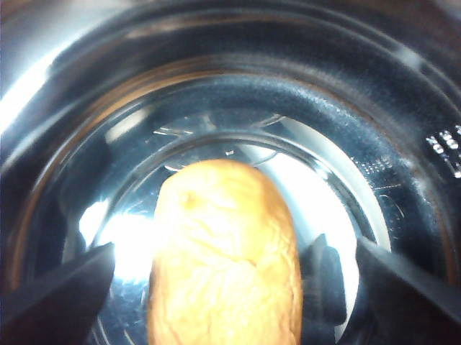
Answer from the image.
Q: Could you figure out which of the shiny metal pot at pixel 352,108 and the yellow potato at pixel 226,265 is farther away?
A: shiny metal pot
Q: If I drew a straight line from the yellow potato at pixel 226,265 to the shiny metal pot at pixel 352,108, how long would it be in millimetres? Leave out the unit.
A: 87
